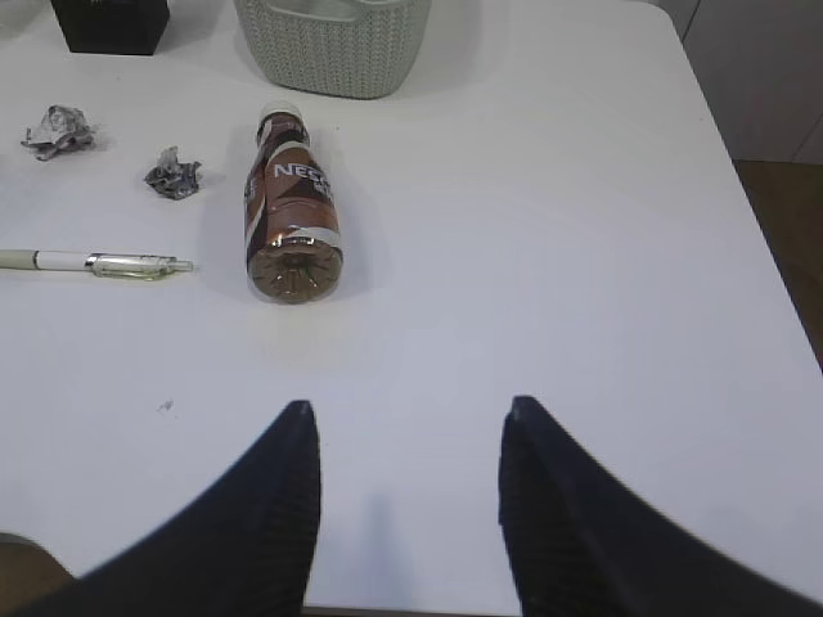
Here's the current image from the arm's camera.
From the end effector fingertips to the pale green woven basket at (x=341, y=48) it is 0.427 m.
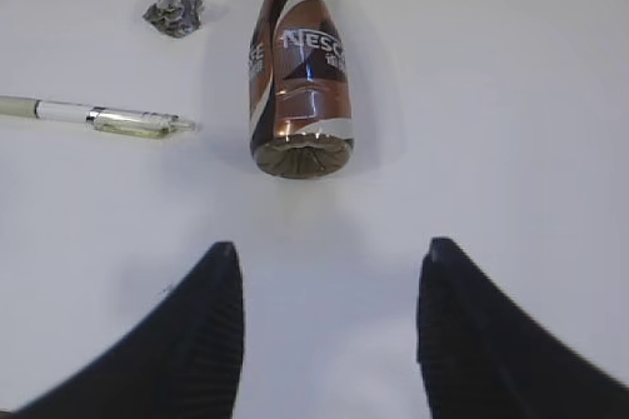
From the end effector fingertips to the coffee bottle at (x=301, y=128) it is 0.200 m.
